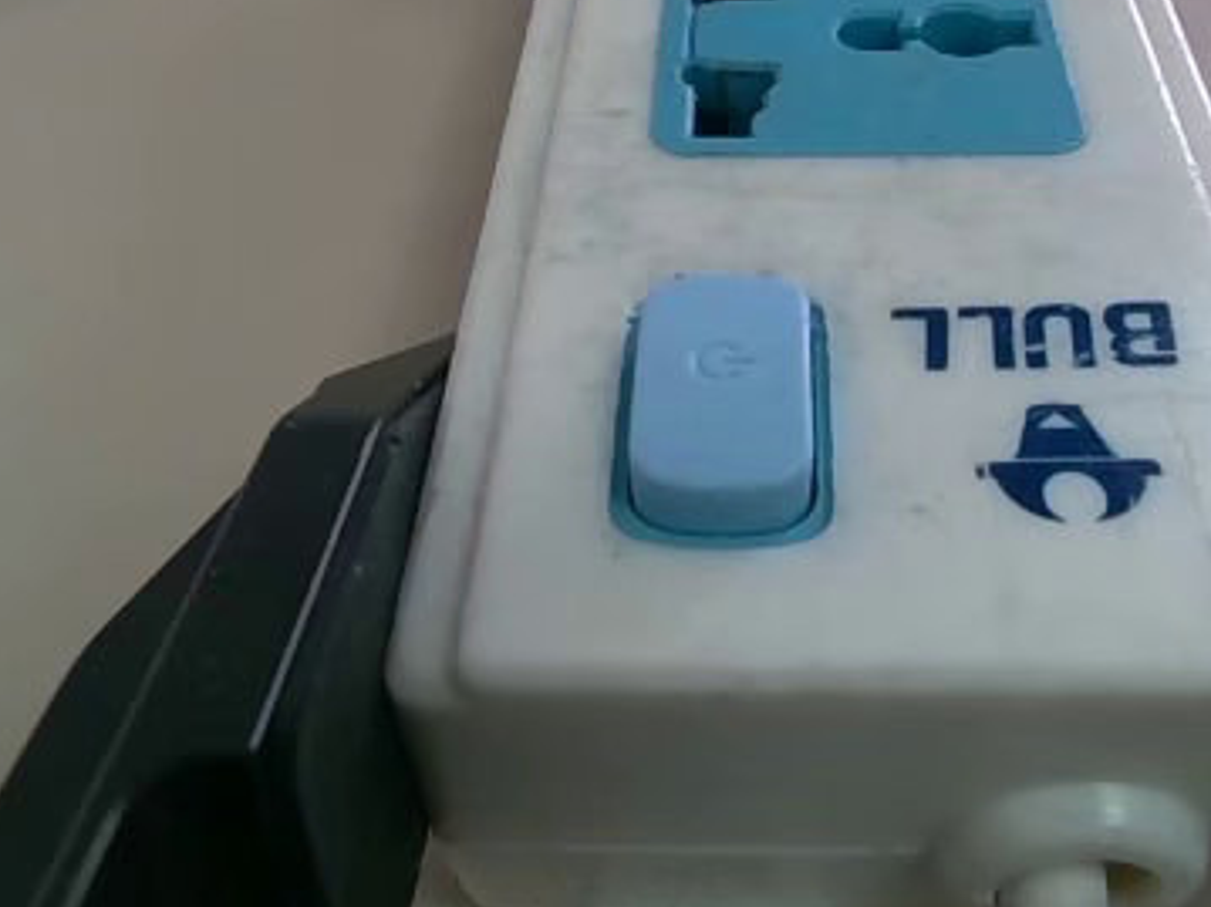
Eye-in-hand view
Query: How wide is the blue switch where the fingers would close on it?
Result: To fit around the blue switch, the fingers should spread 12 millimetres.
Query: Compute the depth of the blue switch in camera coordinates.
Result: The z-distance from the camera to the blue switch is 78 millimetres.
